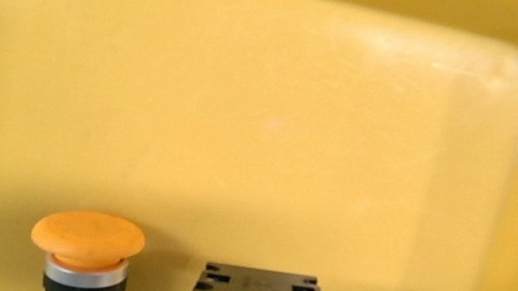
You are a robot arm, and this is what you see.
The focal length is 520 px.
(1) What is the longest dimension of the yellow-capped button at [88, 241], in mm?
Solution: Approximately 37 mm.
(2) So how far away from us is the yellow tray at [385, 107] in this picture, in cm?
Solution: Approximately 20.2 cm.
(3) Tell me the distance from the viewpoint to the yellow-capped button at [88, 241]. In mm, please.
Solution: Approximately 182 mm.
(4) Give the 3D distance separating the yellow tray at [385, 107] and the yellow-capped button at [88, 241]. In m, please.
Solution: Approximately 0.121 m.
